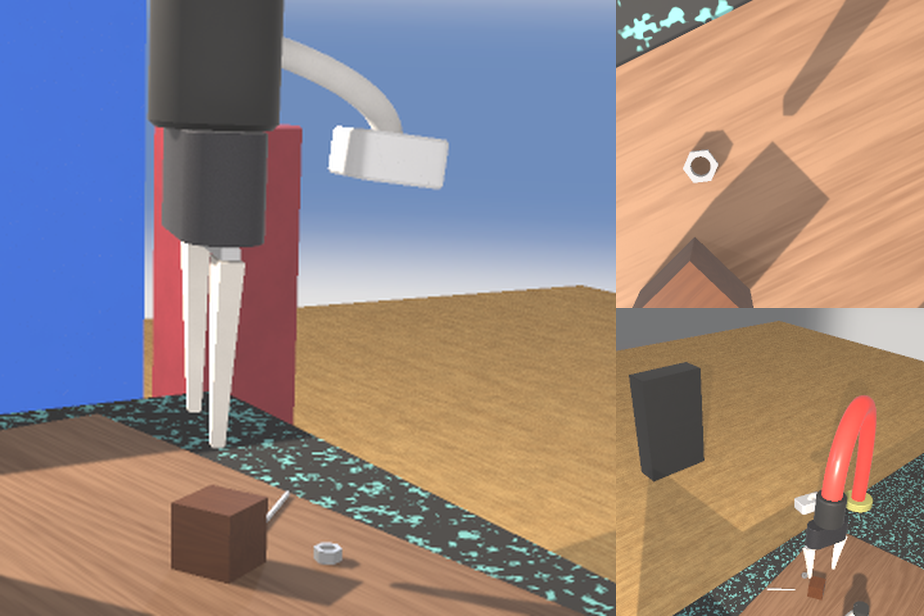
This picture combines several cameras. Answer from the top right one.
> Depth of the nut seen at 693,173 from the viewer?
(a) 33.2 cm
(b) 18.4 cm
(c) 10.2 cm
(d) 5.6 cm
(b)
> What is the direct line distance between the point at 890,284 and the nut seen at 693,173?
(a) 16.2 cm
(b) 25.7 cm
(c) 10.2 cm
(c)
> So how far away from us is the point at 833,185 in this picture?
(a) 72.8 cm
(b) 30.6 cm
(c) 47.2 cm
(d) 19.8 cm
(d)
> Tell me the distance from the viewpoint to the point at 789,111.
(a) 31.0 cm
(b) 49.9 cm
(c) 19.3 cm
(c)
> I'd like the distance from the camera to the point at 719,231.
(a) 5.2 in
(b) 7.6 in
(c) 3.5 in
(b)
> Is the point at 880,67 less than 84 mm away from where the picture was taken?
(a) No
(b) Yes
(a)
